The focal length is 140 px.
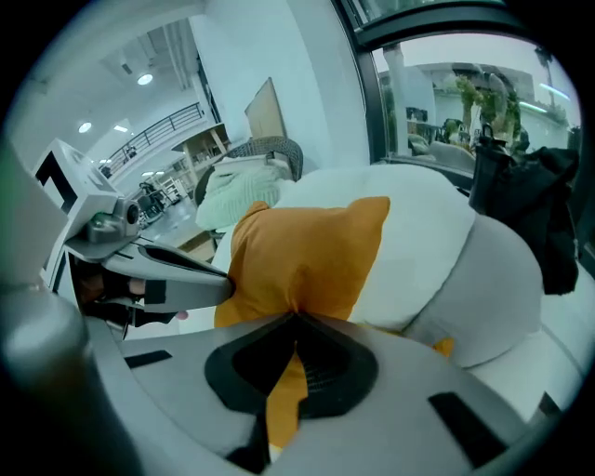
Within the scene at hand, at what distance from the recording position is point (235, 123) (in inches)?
52.47

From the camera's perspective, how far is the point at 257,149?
2.173 ft

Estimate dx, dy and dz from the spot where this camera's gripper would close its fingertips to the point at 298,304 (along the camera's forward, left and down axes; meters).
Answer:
(0.001, -0.008, -0.003)

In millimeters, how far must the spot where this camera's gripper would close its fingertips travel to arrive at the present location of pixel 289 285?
19

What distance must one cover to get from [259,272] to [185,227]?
1668 mm

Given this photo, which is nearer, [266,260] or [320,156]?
[266,260]

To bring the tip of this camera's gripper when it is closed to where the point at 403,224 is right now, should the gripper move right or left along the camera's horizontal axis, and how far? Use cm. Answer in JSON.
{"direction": "right", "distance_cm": 20.9}

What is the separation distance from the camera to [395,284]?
9.90 inches

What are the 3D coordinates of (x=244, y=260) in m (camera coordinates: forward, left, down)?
(0.126, 0.050, 0.017)

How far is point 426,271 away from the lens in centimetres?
21.2

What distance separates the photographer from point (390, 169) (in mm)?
248

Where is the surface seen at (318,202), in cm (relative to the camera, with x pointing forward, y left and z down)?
(30.6, -4.6, -9.1)

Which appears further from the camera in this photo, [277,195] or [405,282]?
[277,195]

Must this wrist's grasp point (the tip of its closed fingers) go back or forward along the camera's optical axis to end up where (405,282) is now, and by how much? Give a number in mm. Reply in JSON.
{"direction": "forward", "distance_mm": 131}

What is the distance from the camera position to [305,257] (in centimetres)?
11.0

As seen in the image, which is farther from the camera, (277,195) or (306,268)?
(277,195)

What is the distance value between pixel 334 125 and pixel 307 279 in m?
0.59

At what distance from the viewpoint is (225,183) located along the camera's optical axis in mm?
511

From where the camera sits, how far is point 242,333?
68 millimetres

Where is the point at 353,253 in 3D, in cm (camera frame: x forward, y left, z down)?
(10.9, -4.5, 0.9)

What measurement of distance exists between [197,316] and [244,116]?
159.5 centimetres

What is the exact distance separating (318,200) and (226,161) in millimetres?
488

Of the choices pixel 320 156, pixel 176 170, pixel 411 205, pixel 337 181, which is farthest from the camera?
pixel 176 170

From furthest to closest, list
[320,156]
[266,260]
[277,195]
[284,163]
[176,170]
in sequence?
[176,170] > [284,163] > [320,156] > [277,195] > [266,260]

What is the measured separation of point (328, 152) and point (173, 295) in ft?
2.06

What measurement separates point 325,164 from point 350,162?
0.361 feet

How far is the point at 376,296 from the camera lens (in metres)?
0.28
